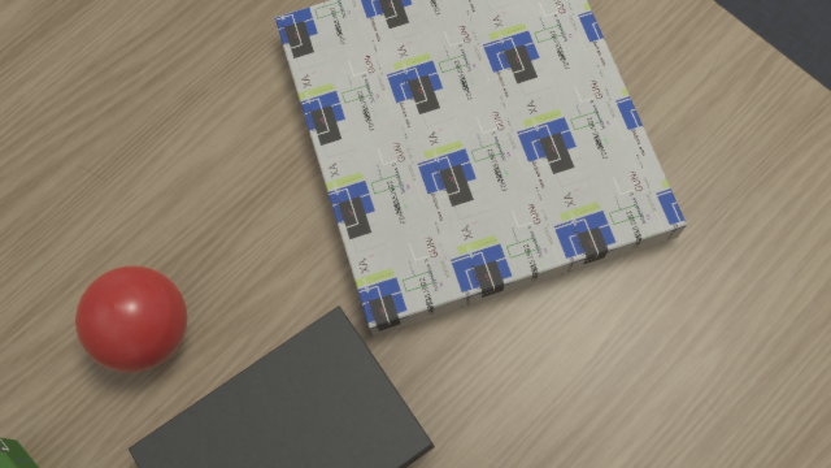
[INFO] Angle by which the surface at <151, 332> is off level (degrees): 49
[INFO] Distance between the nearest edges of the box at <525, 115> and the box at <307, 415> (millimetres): 6
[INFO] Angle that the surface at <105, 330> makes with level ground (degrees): 25
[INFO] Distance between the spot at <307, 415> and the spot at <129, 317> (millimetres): 102
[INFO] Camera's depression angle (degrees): 72
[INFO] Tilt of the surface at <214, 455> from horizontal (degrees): 0
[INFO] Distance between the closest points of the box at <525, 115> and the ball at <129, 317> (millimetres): 91
